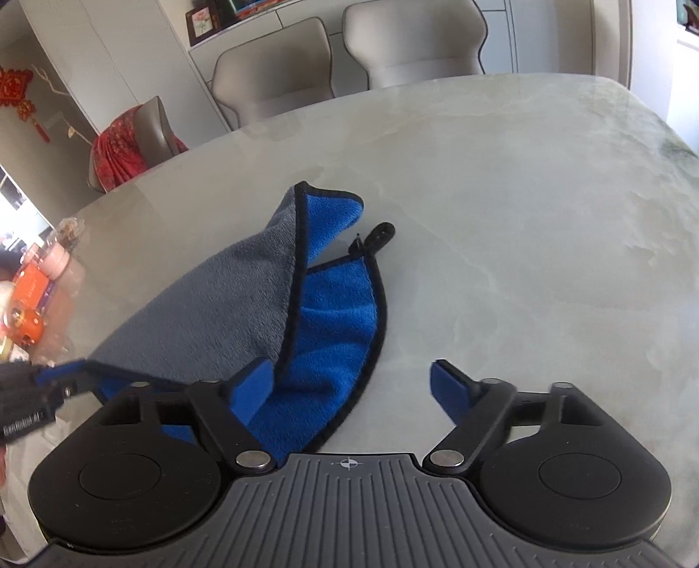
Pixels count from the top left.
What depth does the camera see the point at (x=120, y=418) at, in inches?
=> 2.7 in
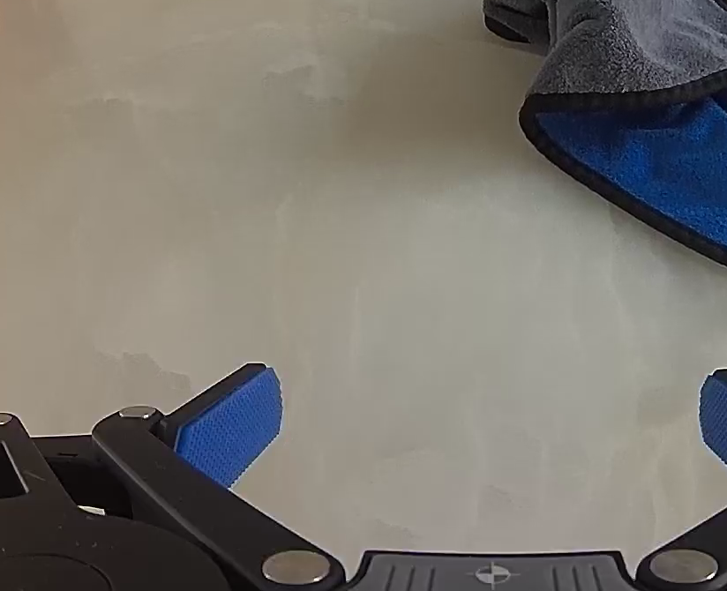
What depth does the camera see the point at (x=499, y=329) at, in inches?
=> 10.9 in
